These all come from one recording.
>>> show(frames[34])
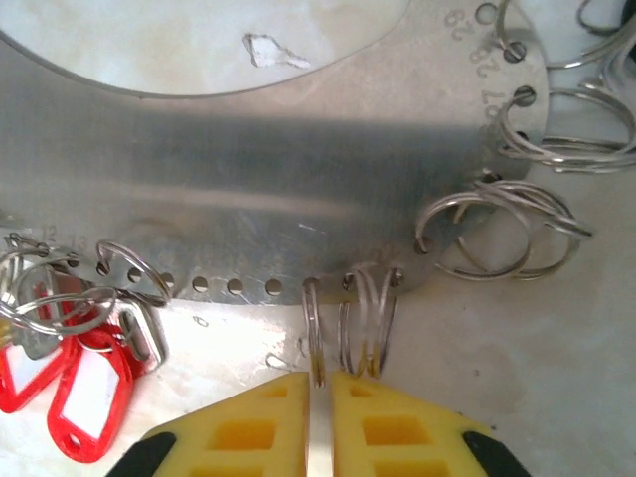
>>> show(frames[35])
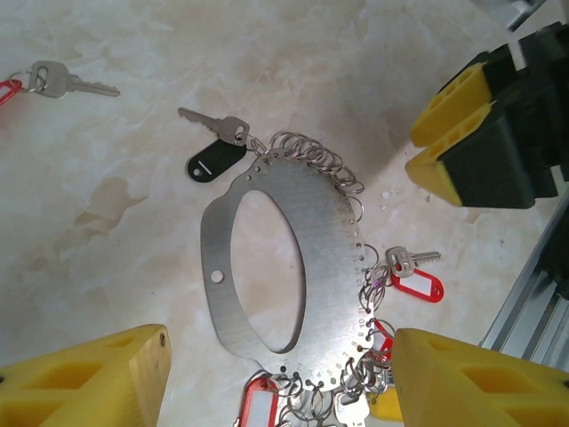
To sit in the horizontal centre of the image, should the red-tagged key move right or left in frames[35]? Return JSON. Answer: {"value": "left"}
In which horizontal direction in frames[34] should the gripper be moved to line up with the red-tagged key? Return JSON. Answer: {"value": "left"}
